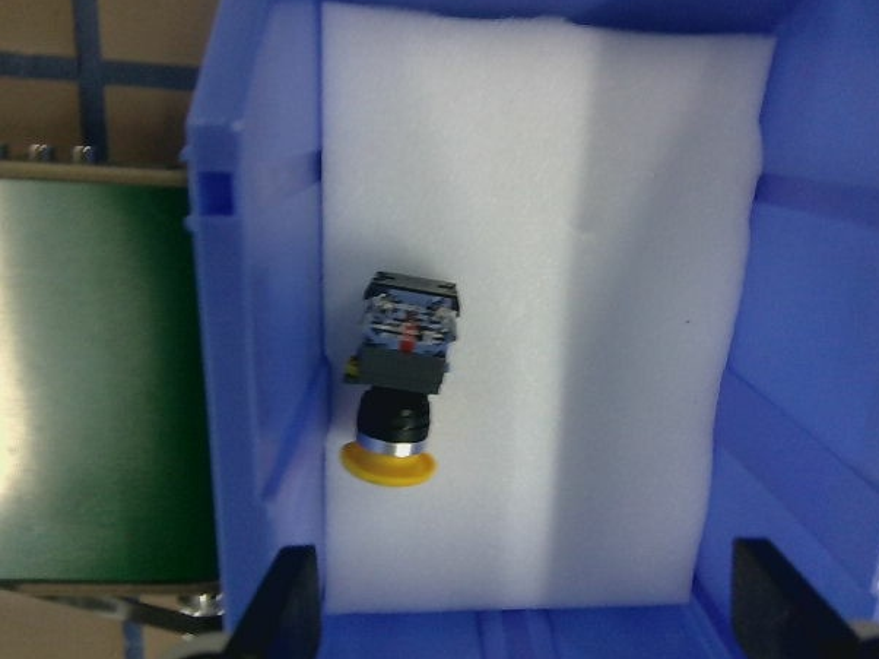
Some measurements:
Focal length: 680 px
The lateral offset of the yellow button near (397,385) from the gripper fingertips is 3.9 centimeters left.
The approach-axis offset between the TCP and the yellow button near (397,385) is 9.7 centimeters.
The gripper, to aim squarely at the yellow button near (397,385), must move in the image up.
